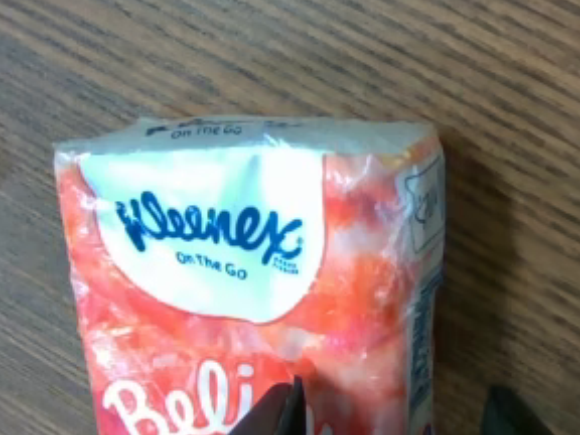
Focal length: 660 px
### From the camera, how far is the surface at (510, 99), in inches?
3.8

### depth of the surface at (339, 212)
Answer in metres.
0.085

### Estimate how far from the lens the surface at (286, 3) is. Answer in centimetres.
10.7

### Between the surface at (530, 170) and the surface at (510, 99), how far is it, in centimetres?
1.2

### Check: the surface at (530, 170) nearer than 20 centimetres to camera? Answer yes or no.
Yes

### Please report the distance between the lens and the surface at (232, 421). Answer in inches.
4.1

